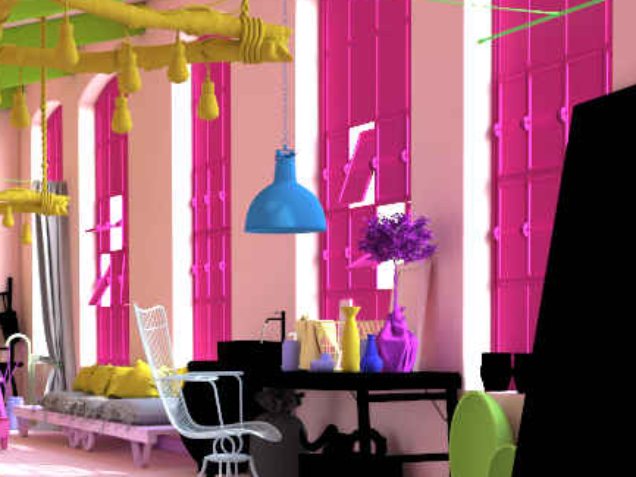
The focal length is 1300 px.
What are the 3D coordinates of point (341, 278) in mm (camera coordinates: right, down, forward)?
(163, 285, 9377)

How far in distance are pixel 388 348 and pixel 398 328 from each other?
0.45 feet

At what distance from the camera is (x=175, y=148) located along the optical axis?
11.7m

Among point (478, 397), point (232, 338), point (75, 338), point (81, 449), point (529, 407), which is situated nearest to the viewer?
point (529, 407)

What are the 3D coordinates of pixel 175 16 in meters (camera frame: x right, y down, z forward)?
(-0.63, -0.97, 5.82)

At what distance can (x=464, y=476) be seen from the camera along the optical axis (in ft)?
24.1

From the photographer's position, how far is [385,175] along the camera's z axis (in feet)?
29.3

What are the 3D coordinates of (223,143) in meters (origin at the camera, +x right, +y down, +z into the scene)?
(-0.80, -0.81, 11.19)

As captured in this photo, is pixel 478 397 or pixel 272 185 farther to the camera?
pixel 272 185

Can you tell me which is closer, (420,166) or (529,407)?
(529,407)

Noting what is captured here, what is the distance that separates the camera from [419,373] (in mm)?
7524

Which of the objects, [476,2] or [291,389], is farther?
[291,389]

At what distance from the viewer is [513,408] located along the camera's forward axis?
726cm

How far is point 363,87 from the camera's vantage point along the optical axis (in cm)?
921

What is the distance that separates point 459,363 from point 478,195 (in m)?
0.98

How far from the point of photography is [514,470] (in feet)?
21.9

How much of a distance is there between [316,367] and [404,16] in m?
2.40

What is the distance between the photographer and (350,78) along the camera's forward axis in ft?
30.8

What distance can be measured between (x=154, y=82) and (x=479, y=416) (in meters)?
5.77

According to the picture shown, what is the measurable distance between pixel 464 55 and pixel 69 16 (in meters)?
5.19

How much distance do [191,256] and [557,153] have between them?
4.93m

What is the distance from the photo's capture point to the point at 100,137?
13.9 m

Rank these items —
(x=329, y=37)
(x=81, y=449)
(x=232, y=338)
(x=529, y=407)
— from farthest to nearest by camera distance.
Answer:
(x=81, y=449) → (x=232, y=338) → (x=329, y=37) → (x=529, y=407)
